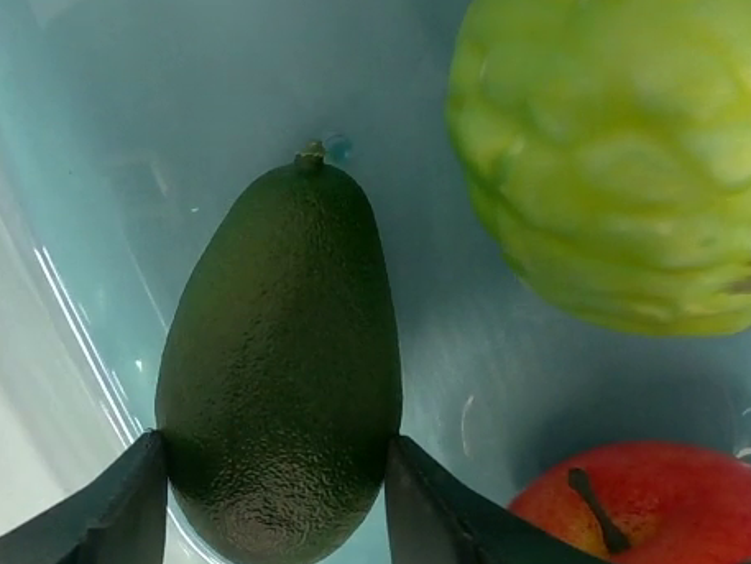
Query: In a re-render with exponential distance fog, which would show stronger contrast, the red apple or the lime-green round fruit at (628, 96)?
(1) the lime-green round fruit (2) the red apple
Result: 1
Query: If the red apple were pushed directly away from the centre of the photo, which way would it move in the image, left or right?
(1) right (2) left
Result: 1
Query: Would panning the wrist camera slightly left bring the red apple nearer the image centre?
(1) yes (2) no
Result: 2
